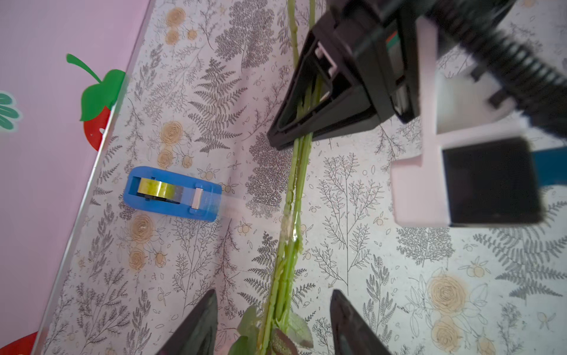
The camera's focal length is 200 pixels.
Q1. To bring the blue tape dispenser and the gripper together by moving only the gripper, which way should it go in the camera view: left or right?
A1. left

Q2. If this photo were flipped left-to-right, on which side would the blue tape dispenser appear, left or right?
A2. right

